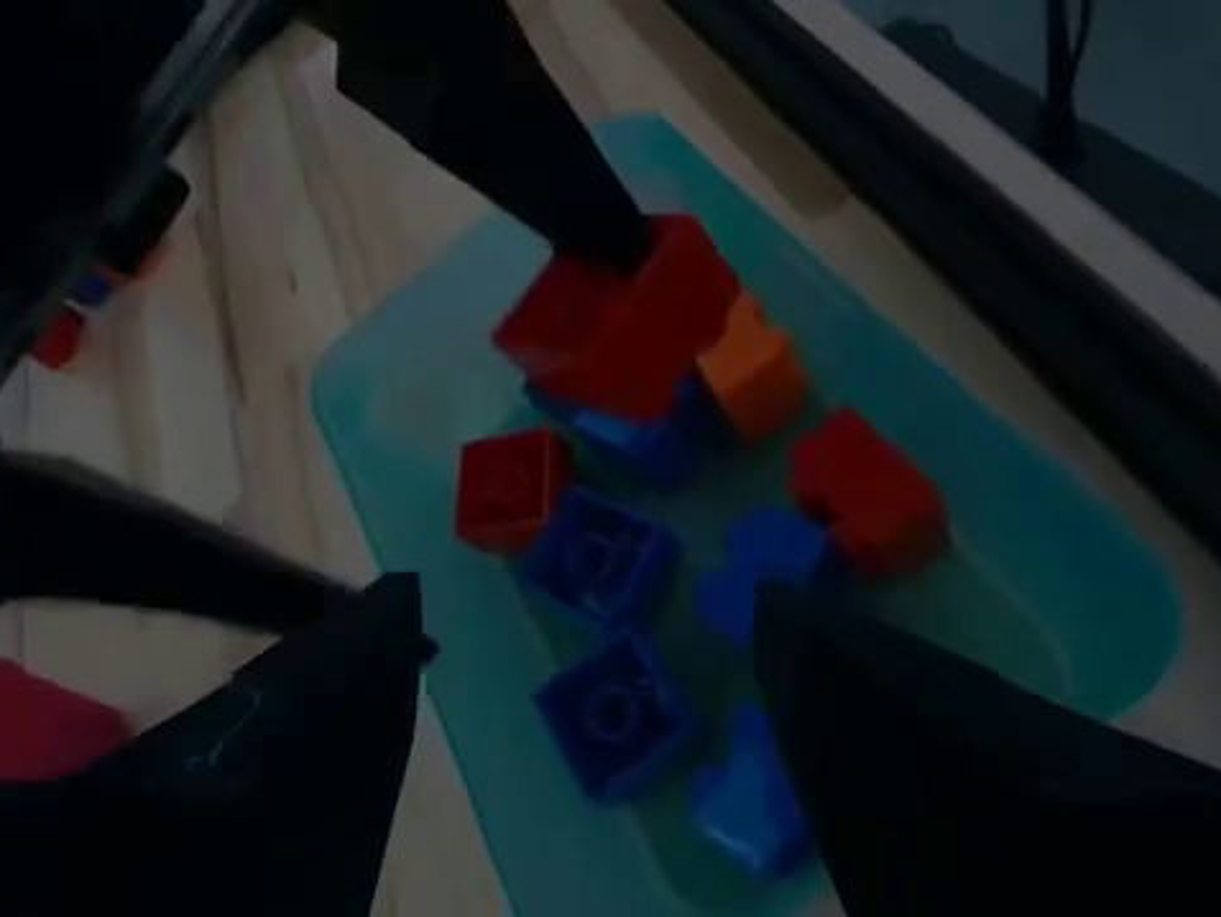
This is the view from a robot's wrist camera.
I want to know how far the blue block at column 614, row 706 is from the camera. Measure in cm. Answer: 20.9
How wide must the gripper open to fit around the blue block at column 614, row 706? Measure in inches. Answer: 1.3
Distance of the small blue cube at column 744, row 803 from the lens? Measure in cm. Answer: 17.3
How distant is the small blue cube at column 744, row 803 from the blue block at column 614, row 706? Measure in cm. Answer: 4.4
